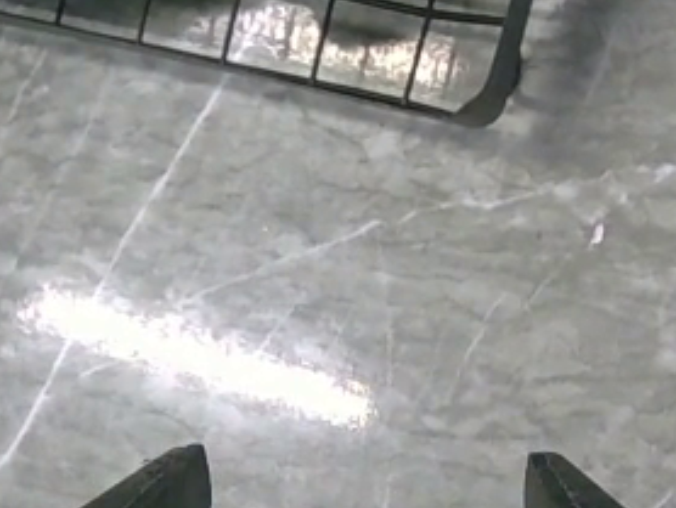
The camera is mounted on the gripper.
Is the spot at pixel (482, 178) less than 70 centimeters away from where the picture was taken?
yes
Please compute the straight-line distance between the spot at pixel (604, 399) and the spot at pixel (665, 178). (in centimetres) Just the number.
8.4
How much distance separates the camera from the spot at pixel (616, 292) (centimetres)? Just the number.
34.6
